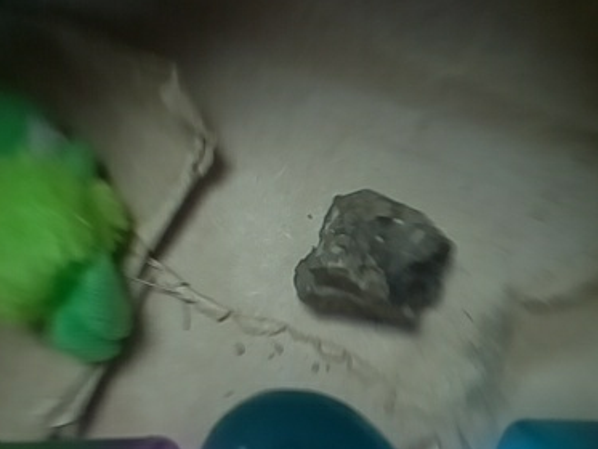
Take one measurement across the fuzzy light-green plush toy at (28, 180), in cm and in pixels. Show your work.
True span ≈ 5.9 cm
Edge pixels: (26, 98), (34, 327)
Span in pixels = sqrt((34 - 26)^2 + (327 - 98)^2) = 229 px
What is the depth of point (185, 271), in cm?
15.0
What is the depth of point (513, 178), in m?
0.142
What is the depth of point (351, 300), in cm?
12.8
